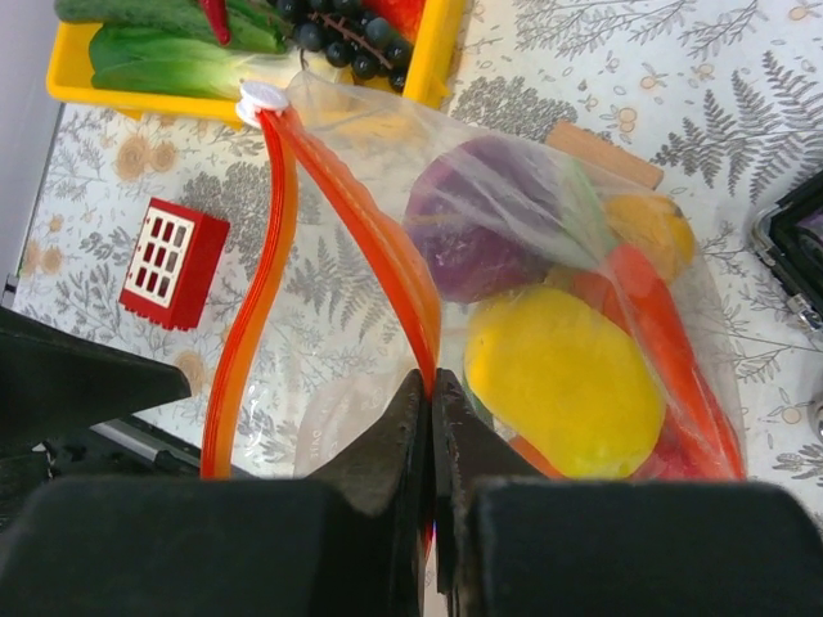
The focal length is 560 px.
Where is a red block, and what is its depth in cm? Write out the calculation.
Location: (181, 238)
Edge pixels: (154, 323), (190, 210)
Size in the image = sqrt((190 - 154)^2 + (323 - 210)^2) = 119 px
True size: about 9.7 cm
Distance from the camera = focal length * true size / size in the image = 560 * 9.7 / 119 = 45.6 cm
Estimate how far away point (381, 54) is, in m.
0.367
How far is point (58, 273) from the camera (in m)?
0.555
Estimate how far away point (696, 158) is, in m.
0.341
